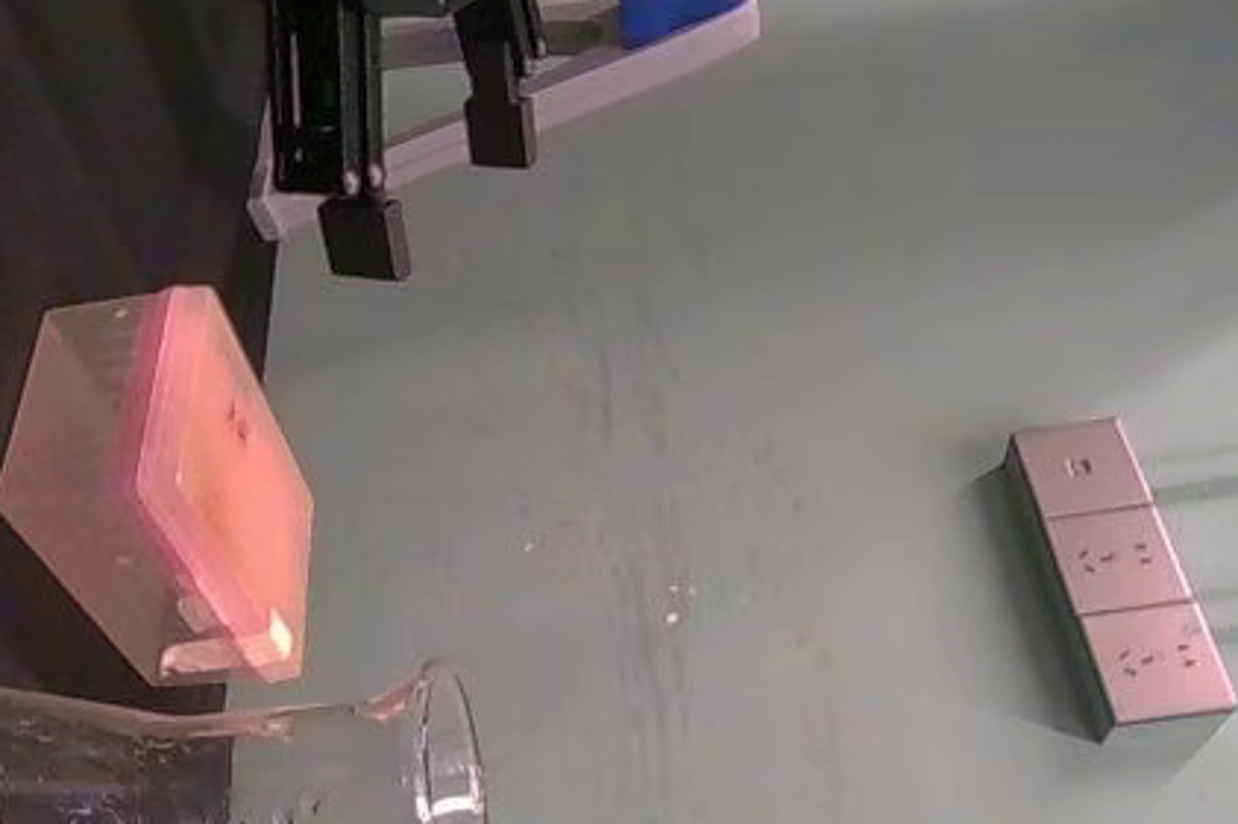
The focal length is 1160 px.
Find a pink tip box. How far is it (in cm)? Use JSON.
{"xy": [151, 485], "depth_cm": 32.8}
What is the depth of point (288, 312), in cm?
109.0
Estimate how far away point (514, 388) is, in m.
1.014
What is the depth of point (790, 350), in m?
1.007
